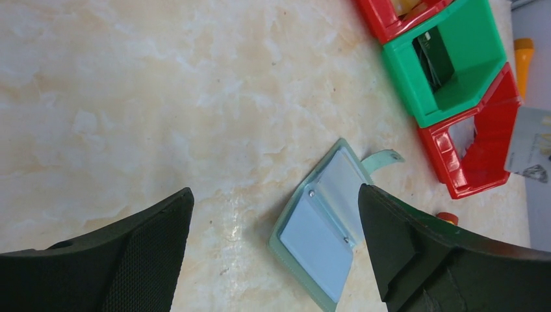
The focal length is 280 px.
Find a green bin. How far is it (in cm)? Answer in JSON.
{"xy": [465, 24], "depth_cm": 41.1}
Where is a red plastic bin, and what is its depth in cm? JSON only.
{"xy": [471, 175], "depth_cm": 41.0}
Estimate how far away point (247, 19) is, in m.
0.27
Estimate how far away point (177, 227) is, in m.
0.12
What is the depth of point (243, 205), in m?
0.26
